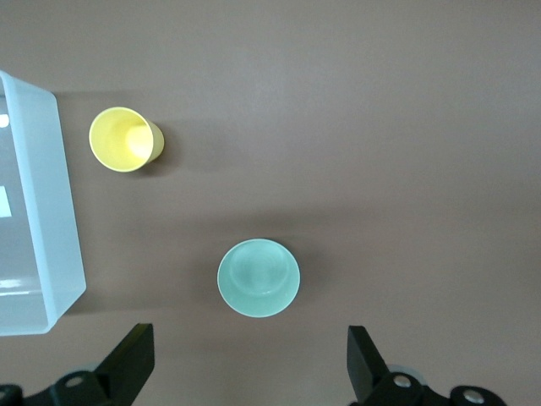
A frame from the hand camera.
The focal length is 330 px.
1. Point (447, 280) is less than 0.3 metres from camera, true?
No.
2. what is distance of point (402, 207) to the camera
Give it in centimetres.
Roughly 51.0 centimetres.
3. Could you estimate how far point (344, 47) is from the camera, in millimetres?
Roughly 460 millimetres.
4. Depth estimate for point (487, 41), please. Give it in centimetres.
Roughly 46.2 centimetres.
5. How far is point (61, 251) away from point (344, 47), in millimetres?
Roughly 488 millimetres.
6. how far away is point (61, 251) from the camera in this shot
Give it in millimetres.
Roughly 452 millimetres.
